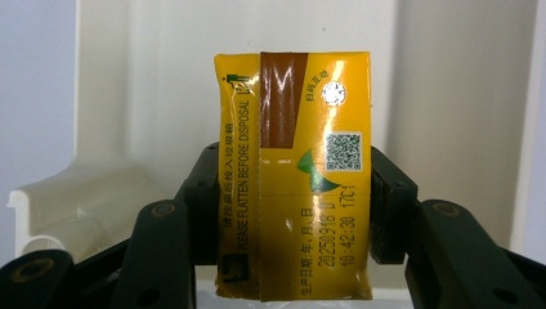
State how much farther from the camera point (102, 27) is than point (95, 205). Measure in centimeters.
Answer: About 2.7 cm
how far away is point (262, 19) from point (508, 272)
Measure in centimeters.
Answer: About 17.1 cm
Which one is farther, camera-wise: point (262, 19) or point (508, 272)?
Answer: Point (262, 19)
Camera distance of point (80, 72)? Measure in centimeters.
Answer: About 15.2 cm
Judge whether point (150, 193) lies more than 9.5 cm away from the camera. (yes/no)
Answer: Yes
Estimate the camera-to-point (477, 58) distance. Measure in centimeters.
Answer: About 17.3 cm
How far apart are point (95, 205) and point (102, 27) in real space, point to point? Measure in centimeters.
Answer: About 10.3 cm
